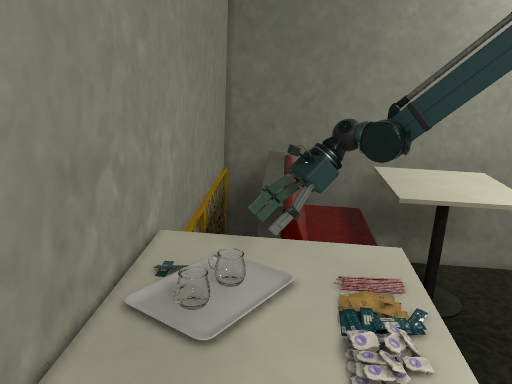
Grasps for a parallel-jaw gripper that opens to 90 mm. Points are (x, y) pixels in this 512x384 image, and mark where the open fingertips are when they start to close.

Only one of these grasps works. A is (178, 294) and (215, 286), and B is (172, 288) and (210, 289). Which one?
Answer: B

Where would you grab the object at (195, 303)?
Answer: [[173, 285], [212, 284]]

